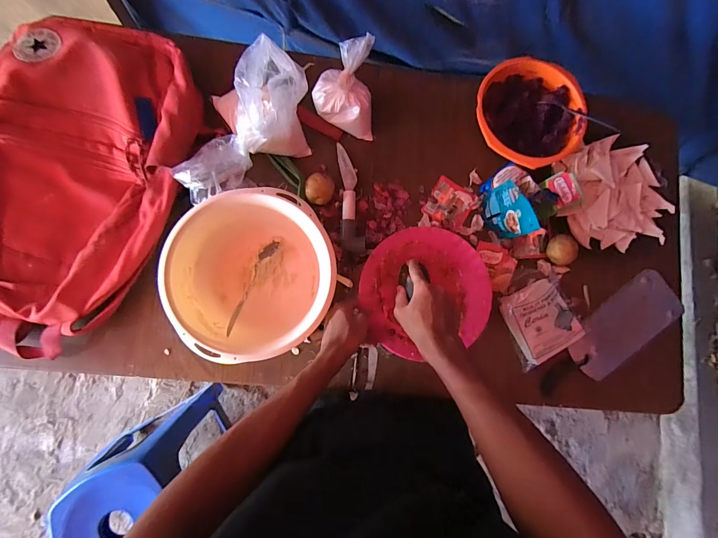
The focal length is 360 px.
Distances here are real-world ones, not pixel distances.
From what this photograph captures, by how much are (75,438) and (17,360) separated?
37.84 inches

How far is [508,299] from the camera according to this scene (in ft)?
2.023

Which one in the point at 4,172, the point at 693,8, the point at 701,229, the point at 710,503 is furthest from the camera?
the point at 701,229

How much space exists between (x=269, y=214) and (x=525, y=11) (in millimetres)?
717

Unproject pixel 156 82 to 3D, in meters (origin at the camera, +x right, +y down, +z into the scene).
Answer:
(-0.339, -0.312, 0.595)

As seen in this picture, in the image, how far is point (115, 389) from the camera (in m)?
1.266

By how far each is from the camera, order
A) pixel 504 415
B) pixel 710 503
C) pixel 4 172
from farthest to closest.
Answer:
pixel 710 503 > pixel 4 172 > pixel 504 415

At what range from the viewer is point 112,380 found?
1.272 m

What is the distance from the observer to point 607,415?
145.0 centimetres

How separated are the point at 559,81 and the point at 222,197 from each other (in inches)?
25.31

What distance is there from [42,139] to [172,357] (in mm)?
407

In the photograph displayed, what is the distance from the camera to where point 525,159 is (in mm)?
630

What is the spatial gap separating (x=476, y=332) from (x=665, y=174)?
1.649 ft

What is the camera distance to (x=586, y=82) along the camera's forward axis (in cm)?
86.4

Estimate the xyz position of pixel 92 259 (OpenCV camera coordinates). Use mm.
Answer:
(-407, -14, 545)

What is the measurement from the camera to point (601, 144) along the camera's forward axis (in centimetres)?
67.7

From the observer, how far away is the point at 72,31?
1.865 ft

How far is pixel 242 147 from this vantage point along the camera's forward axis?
1.827 feet

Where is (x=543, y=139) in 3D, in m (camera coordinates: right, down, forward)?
(0.338, -0.237, 0.653)

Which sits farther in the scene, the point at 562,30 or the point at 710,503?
the point at 710,503

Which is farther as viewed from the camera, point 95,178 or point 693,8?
point 693,8

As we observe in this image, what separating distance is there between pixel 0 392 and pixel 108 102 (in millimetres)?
1287

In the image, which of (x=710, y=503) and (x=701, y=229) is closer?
(x=710, y=503)
